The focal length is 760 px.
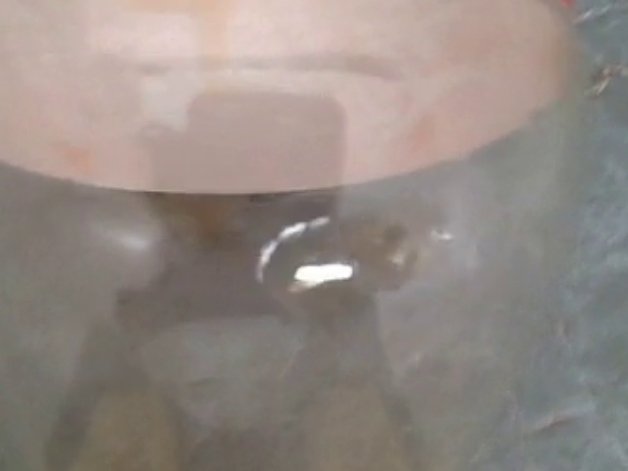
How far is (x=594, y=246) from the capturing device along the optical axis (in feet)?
0.40

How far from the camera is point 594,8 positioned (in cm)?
13.3

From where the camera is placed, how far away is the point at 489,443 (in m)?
0.11

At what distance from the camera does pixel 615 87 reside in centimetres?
13.0

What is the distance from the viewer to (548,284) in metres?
0.12

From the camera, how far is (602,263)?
0.398ft

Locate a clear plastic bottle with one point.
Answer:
(236, 318)
